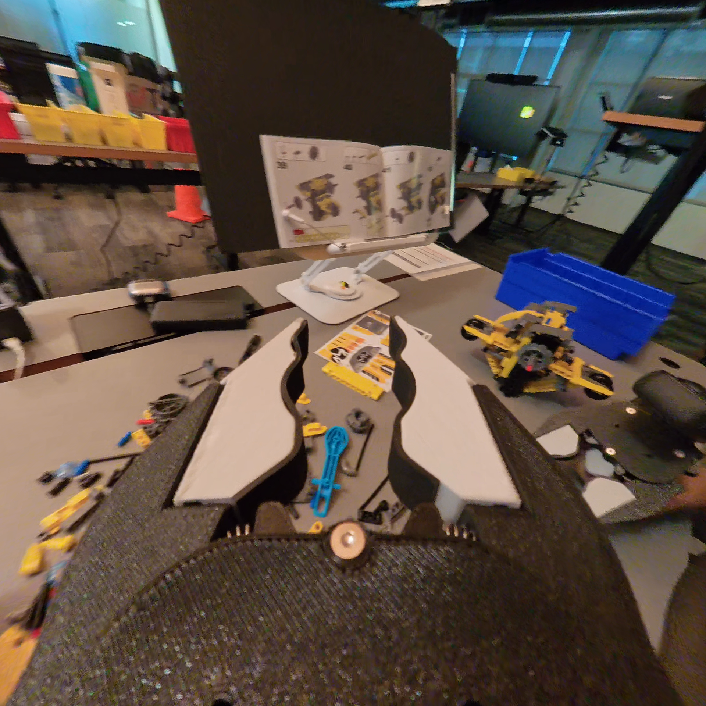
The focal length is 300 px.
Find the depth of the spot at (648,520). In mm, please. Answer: It's 322 mm away.
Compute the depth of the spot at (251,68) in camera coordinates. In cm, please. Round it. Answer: 32 cm, roughly.
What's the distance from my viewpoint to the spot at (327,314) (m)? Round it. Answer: I'd estimate 0.54 m.
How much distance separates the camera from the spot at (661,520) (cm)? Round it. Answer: About 32 cm.
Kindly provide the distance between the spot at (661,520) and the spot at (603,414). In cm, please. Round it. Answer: Around 16 cm, point to point.
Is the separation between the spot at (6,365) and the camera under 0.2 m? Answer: no
